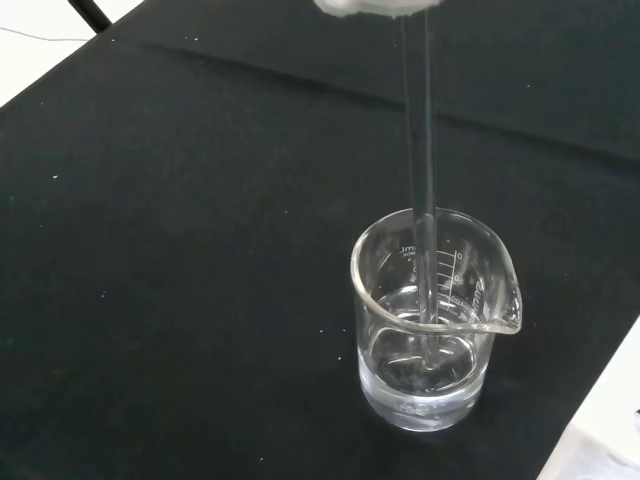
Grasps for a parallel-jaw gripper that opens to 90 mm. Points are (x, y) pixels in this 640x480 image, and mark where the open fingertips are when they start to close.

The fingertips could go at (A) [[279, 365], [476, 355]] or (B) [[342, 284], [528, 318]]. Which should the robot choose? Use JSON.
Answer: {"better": "B", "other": "finger_hits_object"}

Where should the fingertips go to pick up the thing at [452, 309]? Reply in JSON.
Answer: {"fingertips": [[332, 291], [535, 317]]}

